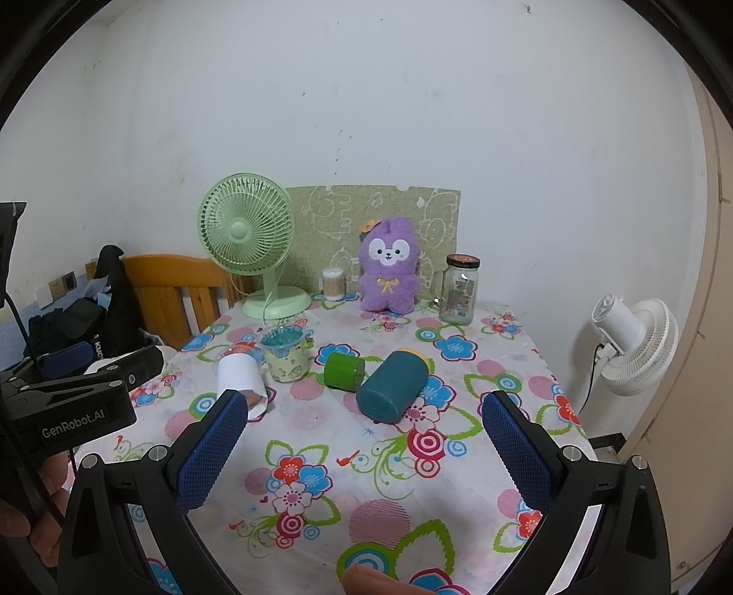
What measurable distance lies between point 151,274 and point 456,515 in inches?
41.91

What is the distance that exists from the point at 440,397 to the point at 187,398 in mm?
392

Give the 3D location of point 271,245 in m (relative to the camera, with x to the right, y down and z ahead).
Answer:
(-0.182, -0.132, 0.527)

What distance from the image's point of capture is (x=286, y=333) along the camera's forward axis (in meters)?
0.447

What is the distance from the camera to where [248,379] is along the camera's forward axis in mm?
335

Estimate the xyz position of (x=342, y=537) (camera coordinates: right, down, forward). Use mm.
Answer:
(-20, 211, 203)

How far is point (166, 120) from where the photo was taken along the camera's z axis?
1.901 ft

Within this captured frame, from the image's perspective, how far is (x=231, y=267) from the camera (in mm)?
563

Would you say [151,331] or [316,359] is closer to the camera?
[316,359]

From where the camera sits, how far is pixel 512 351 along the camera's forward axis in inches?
19.20

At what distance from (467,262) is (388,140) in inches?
13.65

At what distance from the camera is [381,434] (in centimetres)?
32.8

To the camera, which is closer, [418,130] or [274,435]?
[274,435]

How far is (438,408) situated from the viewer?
14.50 inches

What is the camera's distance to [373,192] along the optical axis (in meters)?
0.642

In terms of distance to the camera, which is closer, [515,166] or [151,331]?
[515,166]

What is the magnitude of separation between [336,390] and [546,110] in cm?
81.8

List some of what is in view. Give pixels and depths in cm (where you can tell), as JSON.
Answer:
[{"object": "white paper cup", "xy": [241, 380], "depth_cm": 33.0}, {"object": "white floor fan", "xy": [637, 338]}, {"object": "dark teal cup", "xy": [390, 389], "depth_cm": 33.5}, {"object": "small green cup", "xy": [344, 371], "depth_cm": 38.6}, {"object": "pale printed cup", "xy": [287, 357], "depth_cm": 39.4}]
